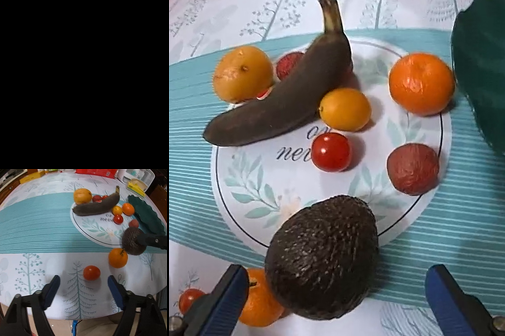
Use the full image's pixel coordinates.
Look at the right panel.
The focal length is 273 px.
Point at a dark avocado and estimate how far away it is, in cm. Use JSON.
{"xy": [322, 256], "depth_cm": 12.4}
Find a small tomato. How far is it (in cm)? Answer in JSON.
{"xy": [331, 152], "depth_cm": 17.3}
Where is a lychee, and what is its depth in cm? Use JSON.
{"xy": [413, 168], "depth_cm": 14.8}
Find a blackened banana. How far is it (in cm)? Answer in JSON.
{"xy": [287, 96], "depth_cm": 17.9}
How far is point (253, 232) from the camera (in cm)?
19.7
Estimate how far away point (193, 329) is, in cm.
7.2
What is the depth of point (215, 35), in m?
0.299
